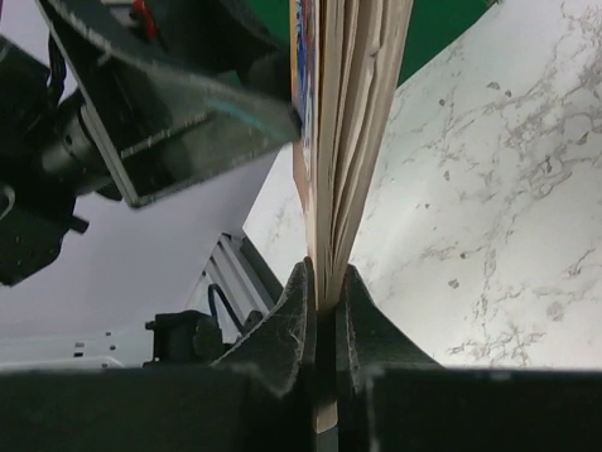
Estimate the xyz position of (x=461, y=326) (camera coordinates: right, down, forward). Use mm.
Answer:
(129, 81, 391)

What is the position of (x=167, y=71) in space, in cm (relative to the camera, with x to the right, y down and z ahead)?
(-5.2, -6.0, 19.4)

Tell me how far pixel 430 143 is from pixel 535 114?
0.114m

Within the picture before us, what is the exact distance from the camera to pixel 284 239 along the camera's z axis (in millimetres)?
665

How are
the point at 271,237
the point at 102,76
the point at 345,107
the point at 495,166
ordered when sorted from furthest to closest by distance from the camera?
the point at 271,237 → the point at 495,166 → the point at 102,76 → the point at 345,107

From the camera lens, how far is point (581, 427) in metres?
0.031

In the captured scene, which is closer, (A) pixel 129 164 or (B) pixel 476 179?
(A) pixel 129 164

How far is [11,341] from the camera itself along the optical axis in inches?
18.83

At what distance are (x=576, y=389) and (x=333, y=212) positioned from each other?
8.4 cm

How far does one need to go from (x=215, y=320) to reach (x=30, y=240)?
0.256 m

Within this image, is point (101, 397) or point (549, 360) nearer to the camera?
point (101, 397)

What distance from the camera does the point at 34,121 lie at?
290 millimetres

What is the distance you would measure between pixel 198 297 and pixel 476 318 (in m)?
0.555

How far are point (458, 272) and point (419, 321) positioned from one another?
57 mm

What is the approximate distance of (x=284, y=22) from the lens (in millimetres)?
470

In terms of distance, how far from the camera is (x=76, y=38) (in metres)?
0.206

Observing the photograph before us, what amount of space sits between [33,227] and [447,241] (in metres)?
0.315

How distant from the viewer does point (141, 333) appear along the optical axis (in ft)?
1.660

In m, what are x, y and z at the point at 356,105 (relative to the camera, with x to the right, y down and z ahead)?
(0.012, -0.026, 0.106)

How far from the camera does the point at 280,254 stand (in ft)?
2.174

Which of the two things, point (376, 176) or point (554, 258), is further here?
point (376, 176)

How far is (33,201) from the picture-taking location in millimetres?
310

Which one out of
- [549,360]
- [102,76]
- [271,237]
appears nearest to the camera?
[102,76]
